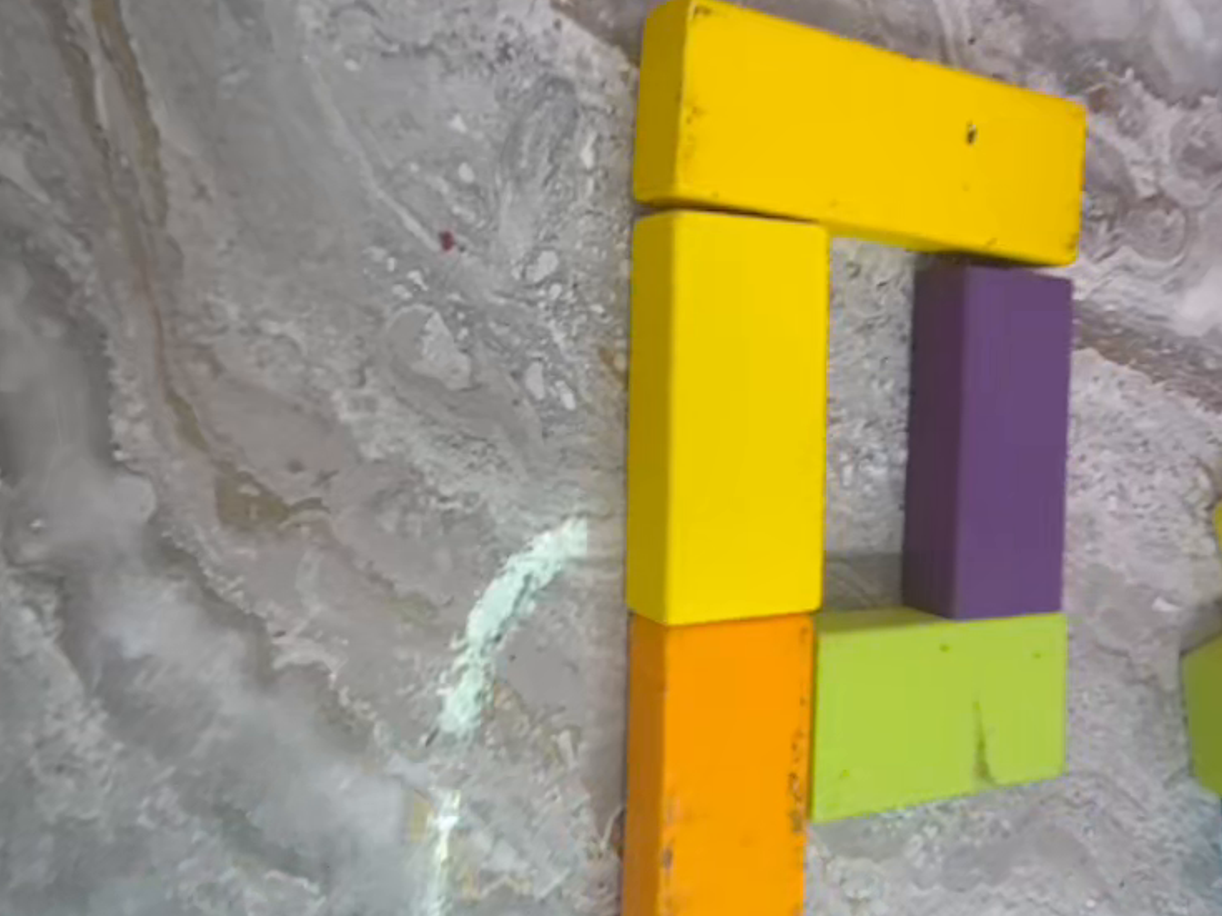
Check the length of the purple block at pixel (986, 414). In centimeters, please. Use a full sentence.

The estimate for the length of the purple block at pixel (986, 414) is 4.9 cm.

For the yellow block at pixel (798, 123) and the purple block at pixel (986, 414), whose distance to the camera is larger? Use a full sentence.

Out of the yellow block at pixel (798, 123) and the purple block at pixel (986, 414), the one further from the camera is the purple block.

